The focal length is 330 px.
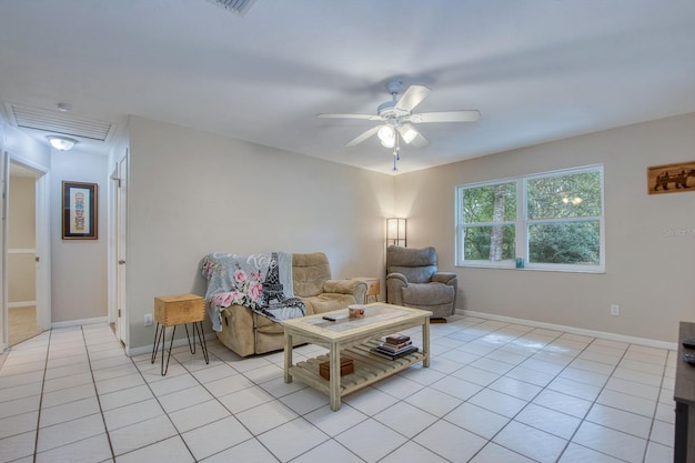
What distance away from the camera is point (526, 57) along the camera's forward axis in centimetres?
224

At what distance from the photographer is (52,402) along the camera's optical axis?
7.51 feet

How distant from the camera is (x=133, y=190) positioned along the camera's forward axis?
324cm

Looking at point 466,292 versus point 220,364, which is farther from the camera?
point 466,292

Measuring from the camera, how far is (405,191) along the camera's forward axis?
5.80m

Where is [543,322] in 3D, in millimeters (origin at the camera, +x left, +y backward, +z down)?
(-2498, -4169, 1160)

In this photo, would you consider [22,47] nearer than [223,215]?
Yes

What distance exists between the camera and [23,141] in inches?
145

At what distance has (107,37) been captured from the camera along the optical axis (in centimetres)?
203

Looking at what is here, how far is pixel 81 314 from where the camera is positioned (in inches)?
174

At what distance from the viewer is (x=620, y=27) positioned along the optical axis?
1940mm

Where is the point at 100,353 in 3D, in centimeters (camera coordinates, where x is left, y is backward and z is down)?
(247, -328, 122)

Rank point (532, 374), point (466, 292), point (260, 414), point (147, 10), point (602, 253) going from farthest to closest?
point (466, 292), point (602, 253), point (532, 374), point (260, 414), point (147, 10)

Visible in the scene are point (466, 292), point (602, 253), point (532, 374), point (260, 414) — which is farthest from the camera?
point (466, 292)

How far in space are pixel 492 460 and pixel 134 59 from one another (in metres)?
3.29

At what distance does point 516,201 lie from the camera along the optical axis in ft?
14.9

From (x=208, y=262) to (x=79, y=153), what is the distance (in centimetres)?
268

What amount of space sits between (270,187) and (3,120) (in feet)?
8.71

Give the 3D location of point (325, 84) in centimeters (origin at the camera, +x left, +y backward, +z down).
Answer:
(17, -263, -117)

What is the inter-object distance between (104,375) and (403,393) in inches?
96.8

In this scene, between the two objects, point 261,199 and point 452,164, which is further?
point 452,164

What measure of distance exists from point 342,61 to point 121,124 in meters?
2.63

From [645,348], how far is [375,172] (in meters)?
4.13
